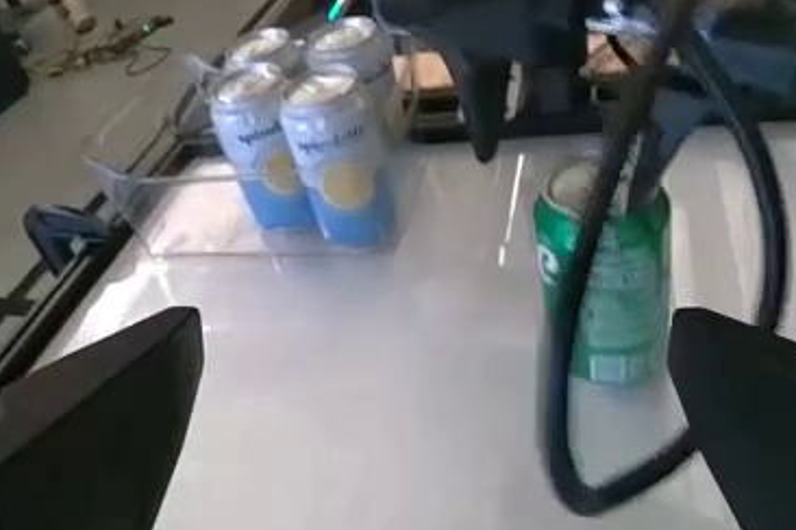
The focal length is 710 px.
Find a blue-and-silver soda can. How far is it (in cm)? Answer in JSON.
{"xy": [329, 118], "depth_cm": 47.1}
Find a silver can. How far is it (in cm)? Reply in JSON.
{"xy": [268, 46], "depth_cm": 56.8}
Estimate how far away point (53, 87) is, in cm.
373.7
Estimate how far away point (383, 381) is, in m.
0.433
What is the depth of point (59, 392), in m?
0.075
